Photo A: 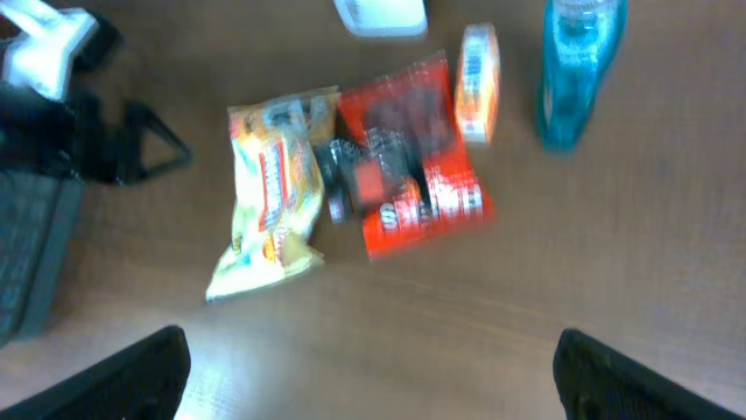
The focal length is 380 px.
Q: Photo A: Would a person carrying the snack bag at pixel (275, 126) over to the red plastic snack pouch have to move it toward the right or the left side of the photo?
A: right
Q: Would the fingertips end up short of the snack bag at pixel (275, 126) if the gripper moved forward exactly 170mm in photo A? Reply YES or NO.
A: YES
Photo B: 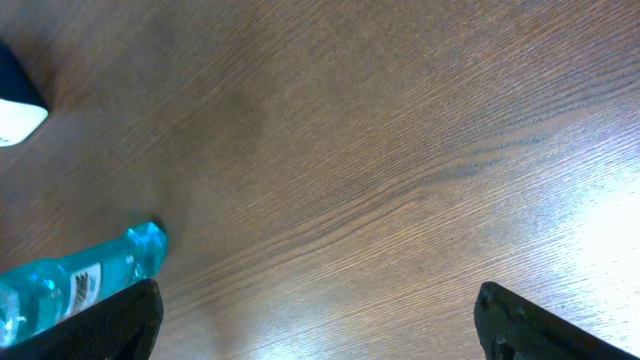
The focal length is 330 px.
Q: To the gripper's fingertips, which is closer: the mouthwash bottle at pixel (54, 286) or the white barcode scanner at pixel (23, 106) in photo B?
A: mouthwash bottle
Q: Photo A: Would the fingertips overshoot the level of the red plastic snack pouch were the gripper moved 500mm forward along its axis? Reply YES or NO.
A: YES
